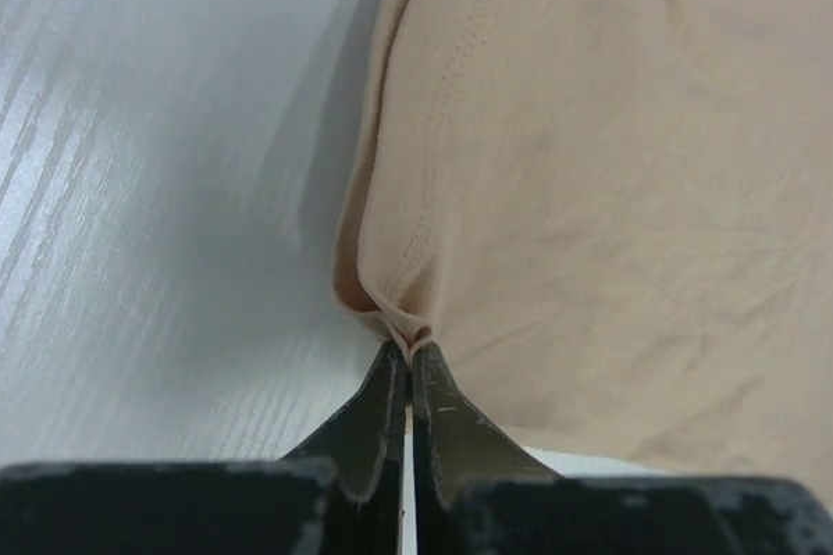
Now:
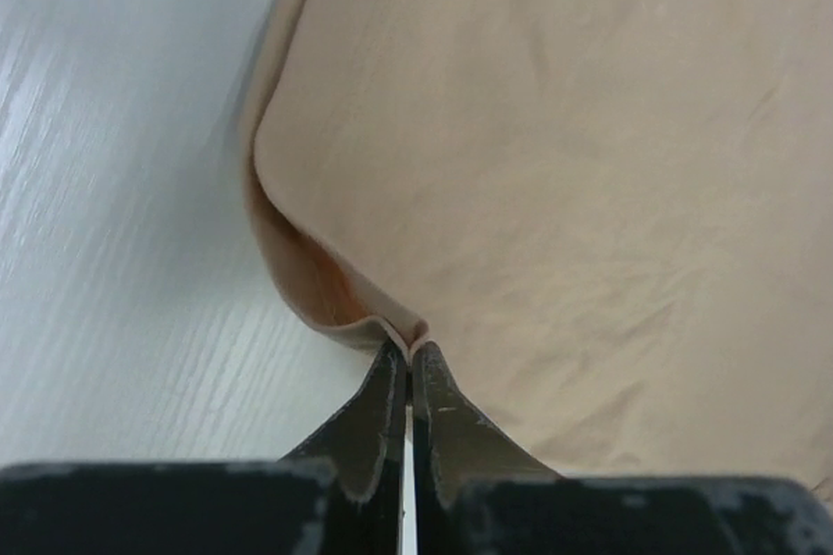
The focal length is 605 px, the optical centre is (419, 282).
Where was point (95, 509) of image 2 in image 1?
on the gripper
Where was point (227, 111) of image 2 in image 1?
[316, 134]
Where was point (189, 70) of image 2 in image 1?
[279, 91]
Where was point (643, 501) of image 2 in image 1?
on the gripper
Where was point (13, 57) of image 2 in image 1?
[100, 81]
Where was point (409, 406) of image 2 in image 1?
on the gripper
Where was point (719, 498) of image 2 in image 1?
on the gripper
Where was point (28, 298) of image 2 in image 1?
[108, 339]
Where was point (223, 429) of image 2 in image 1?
hidden
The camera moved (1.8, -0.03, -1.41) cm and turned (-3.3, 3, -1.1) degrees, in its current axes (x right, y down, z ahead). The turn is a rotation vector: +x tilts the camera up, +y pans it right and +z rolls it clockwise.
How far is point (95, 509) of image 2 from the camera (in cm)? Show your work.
Same point in image 1: it moves with the camera, so can't triangulate
Depth by eye ≈ 3.2 cm
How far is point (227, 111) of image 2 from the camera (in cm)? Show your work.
Same point in image 1: (316, 134)
Lens distortion: small
Corrected for the turn = (316, 134) rotated by (3.3, -3, 1.1) degrees = (284, 92)
Parallax in x = 284 − 227 = 57 px
Pixels from centre = 284 − 419 = -135 px
Depth = (focal length × move right − pixels from centre × move ahead) / parallax = (605 × 1.8 − (-135) × (-1.41)) / 57 = (1089 − 190.35) / 57 = 898.65 / 57 = 15.8 cm
